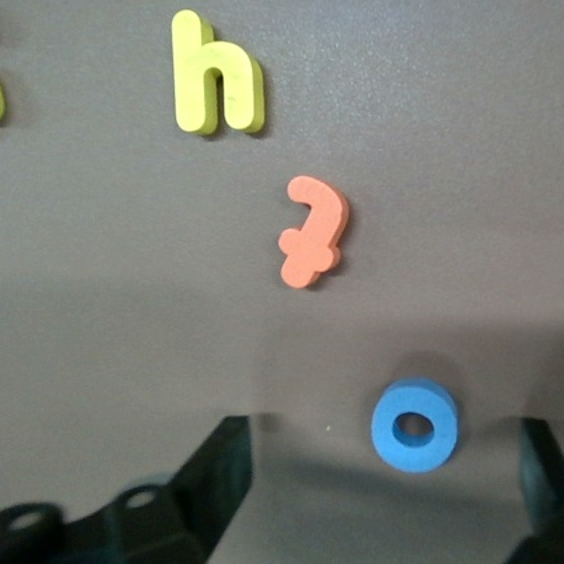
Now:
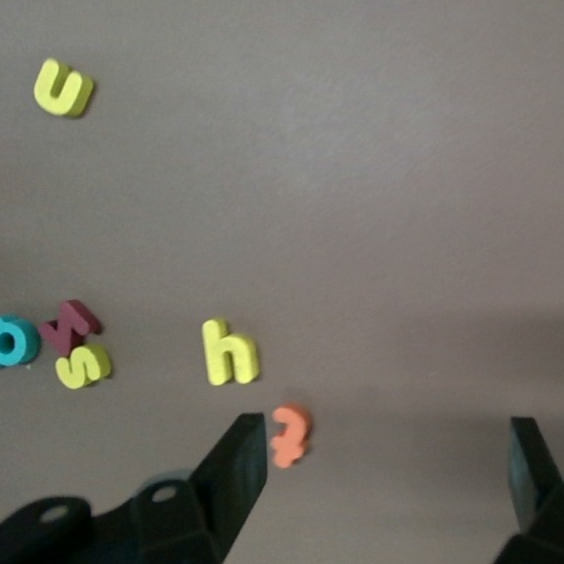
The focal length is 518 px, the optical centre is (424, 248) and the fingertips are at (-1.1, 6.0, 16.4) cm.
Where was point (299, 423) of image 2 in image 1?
[330, 207]
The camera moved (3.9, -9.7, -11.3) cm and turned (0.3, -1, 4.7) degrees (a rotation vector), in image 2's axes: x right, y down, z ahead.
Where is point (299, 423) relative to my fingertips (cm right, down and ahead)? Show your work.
Match in image 1: (330, 207)
Lens distortion: small
Corrected for the turn = (330, 207) rotated by (-0.3, 1, -4.7) degrees = (336, 217)
Parallax in y = 217 - 423 = -206 px
Pixels from centre = 217 - 248 = -31 px
Depth = (focal length · move down - pixels from centre · move ahead) / parallax = (518 · (-9.7) - (-31) · (-11.3)) / (-206) = (-5024.6 - 350.3) / (-206) = -5374.9 / (-206) = 26.1 cm
Right of the camera = (x - centre x) · depth / focal length = (299 - 424) · 26.1 / 518 = -6.3 cm
Down from the camera = (y - centre y) · depth / focal length = (423 - 248) · 26.1 / 518 = 8.8 cm
Offset = (right, down, depth) - fingertips = (-6.3, 8.8, 26.1) - (-1.1, 6.0, 16.4) = (-5.2, 2.8, 9.7) cm
Is that point where the fingertips would close? no
